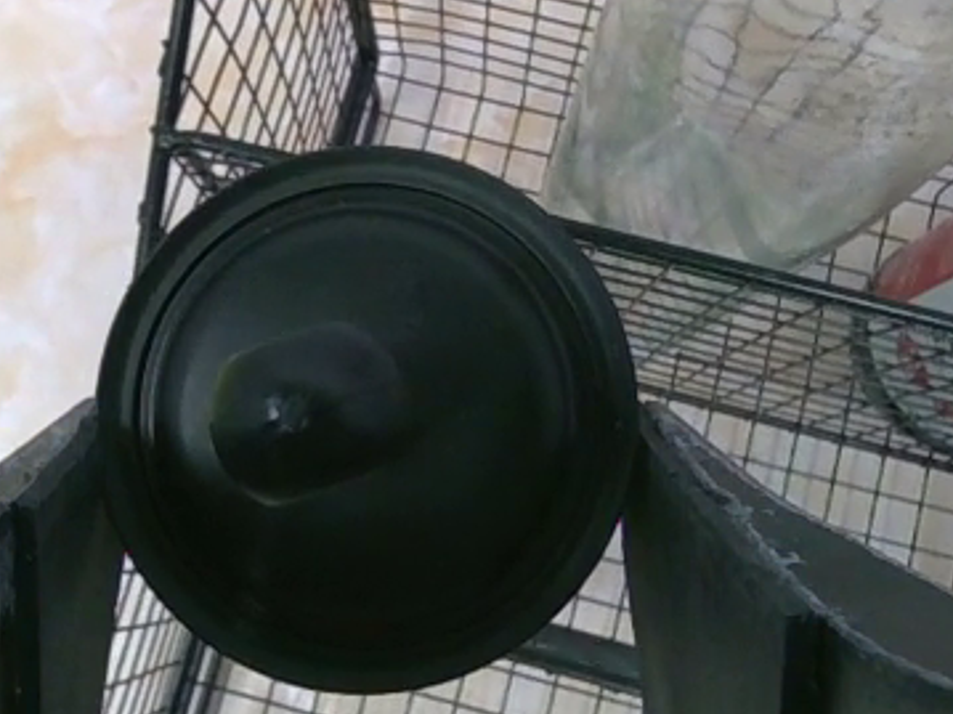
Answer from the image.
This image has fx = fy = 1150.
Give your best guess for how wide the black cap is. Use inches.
2.3 inches
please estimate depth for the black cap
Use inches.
4.4 inches
